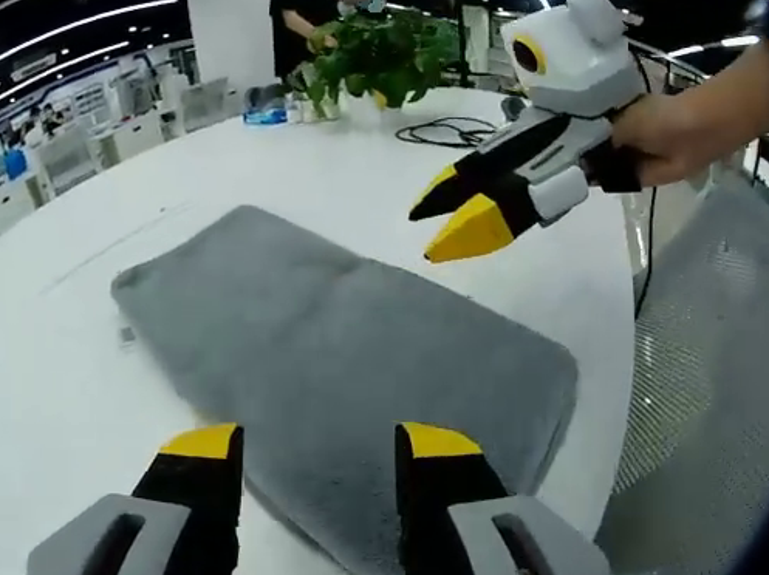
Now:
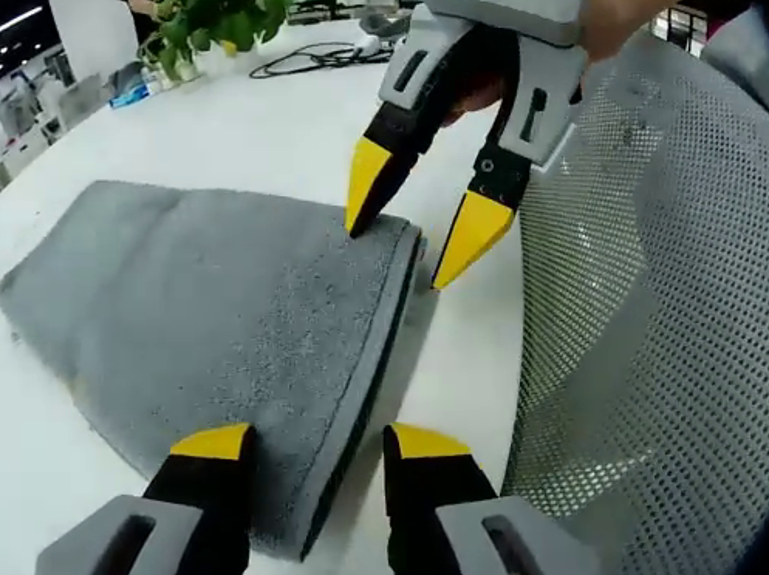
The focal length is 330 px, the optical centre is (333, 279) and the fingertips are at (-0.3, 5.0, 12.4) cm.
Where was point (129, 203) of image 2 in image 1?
[291, 247]
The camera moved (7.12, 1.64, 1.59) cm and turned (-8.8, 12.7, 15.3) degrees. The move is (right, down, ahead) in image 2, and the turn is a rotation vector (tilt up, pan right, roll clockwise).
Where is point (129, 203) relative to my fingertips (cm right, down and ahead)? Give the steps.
In image 1: (291, 247)
Lens distortion: too large to triangulate
Depth: about 23.8 cm
Right of the camera: about -17.5 cm
Down from the camera: about -6.5 cm
Offset = (right, down, depth) - fingertips = (-17.5, -6.5, 23.8) - (-0.3, 5.0, 12.4) = (-17.2, -11.5, 11.4) cm
Between the fingers? no
